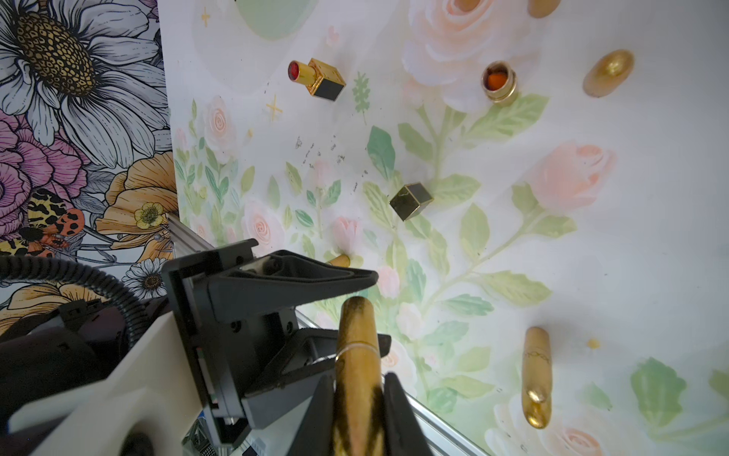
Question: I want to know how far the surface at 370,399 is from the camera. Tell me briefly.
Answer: The surface at 370,399 is at a depth of 3.1 inches.

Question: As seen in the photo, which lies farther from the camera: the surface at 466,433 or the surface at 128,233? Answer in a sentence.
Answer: Between the surface at 466,433 and the surface at 128,233, the object deeper in the scene is the surface at 128,233.

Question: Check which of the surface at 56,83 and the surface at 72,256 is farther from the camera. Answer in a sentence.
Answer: Measured from the camera, the farther of the surface at 56,83 and the surface at 72,256 is the surface at 72,256.

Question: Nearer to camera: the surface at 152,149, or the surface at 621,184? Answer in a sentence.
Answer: Between the surface at 152,149 and the surface at 621,184, the one closer to the camera is the surface at 621,184.

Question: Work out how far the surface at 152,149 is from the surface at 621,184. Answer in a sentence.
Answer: Taking depth into account, the surface at 152,149 and the surface at 621,184 are 29.5 inches apart.

